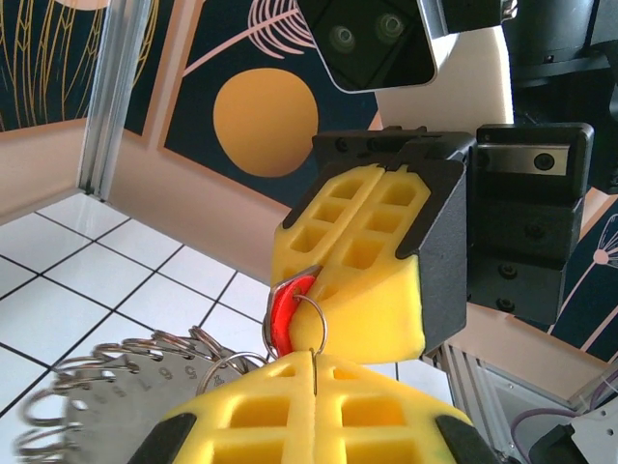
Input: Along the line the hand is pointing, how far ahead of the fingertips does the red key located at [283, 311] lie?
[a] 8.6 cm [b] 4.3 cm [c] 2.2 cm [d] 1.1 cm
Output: [d]
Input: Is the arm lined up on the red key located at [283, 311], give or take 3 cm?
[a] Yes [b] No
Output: [a]
